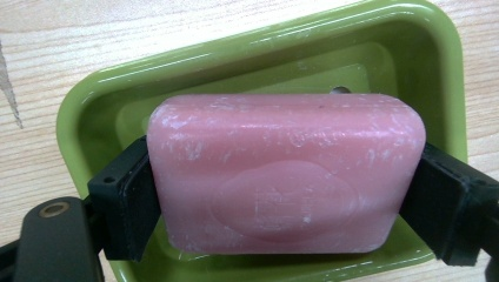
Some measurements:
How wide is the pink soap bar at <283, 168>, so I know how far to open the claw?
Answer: Something like 5.2 cm.
